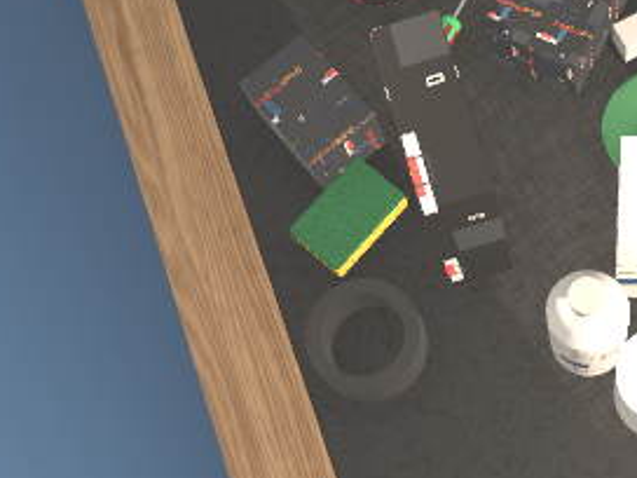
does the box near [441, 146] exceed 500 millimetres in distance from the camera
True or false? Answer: true
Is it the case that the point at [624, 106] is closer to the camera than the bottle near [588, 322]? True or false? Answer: false
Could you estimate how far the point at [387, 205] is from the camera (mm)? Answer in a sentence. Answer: The point at [387, 205] sits about 1114 millimetres away.
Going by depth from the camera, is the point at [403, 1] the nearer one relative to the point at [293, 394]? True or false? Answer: true
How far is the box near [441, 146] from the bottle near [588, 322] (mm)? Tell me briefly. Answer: approx 183 millimetres
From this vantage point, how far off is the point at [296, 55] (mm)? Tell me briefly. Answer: Maybe 1133 millimetres.
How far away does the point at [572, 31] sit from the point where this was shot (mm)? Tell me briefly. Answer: Somewhere near 1082 millimetres.
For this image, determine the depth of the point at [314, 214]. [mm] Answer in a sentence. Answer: It's roughly 1127 millimetres from the lens.
